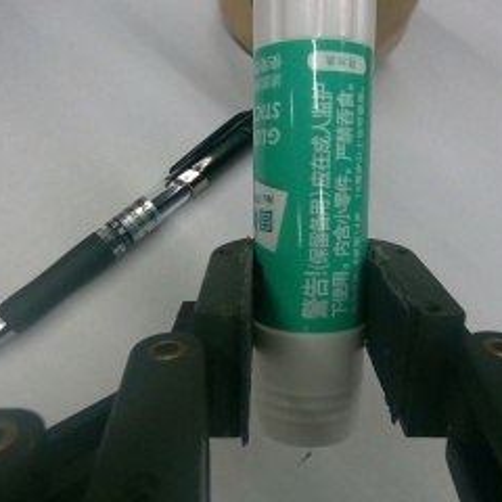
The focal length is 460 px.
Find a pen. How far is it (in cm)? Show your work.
Location: (101, 247)
Endpoints: (100, 228), (121, 255)
Span in pixels = sqrt((121 - 100)^2 + (255 - 228)^2) = 34 px
Physical span: about 1.1 cm
Distance = focal length * physical span / span in pixels = 460 * 1.1 / 34 = 14.9 cm
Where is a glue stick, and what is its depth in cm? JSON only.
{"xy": [314, 34], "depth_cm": 7.7}
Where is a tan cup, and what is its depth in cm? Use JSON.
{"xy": [388, 40], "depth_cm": 18.4}
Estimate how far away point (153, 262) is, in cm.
16.3
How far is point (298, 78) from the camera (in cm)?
8.0
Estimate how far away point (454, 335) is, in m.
0.07
